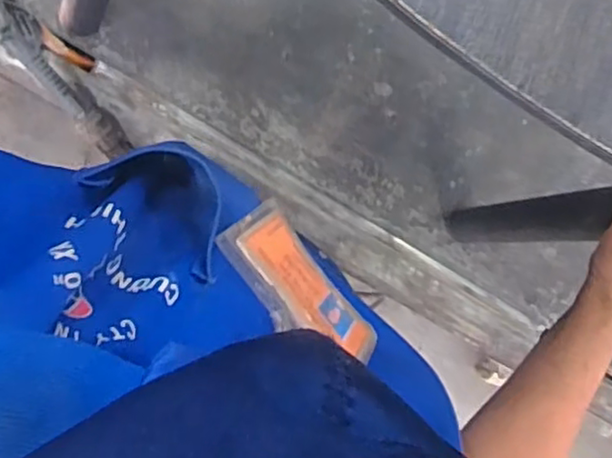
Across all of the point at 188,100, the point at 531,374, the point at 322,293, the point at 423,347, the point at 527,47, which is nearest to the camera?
the point at 527,47

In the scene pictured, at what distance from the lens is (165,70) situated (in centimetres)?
70.4

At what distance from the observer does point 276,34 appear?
0.729 metres

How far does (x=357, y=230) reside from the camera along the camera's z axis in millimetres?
763

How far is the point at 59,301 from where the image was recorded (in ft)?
0.719

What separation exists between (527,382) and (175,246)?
0.285 meters

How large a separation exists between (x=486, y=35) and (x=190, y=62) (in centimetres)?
48.2

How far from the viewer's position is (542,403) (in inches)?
18.27

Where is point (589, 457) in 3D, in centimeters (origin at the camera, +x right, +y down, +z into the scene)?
(69.3, 55.9, 166.1)

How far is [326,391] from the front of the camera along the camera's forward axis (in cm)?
11.7

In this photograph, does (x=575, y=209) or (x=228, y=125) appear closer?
(x=575, y=209)

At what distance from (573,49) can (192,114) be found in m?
0.491

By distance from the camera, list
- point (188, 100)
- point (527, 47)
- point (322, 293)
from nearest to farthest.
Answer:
point (527, 47) → point (322, 293) → point (188, 100)

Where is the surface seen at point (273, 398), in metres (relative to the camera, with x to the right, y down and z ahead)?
(-0.005, 0.028, 0.112)

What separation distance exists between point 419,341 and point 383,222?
84.8 cm

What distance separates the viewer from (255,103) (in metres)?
0.730

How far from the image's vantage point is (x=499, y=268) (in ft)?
2.632

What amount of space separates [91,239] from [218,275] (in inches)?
2.77

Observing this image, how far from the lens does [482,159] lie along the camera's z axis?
78.2cm

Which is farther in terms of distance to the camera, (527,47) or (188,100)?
(188,100)

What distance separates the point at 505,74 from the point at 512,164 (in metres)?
0.532

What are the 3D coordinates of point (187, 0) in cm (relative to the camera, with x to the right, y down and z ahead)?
(-12.3, -23.8, 70.4)
